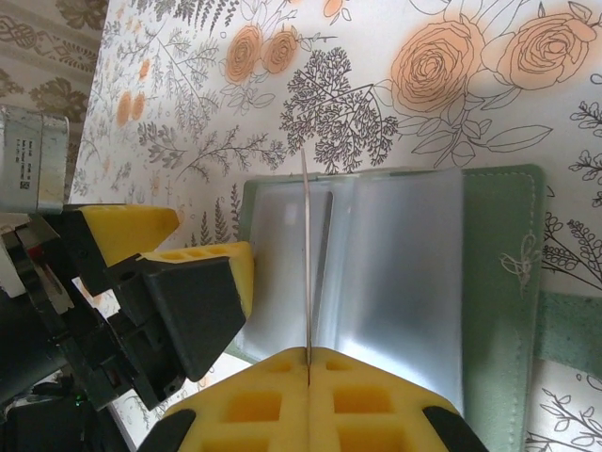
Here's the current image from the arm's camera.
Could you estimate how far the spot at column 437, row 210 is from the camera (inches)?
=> About 5.5 in.
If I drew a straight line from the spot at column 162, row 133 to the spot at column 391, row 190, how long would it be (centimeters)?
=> 24.7 cm or so.
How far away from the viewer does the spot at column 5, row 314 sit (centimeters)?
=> About 15.4 cm from the camera.
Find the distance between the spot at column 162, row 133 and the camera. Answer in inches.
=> About 12.9 in from the camera.
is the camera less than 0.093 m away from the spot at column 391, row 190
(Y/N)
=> N
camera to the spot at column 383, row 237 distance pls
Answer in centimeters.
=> 15.5 cm.
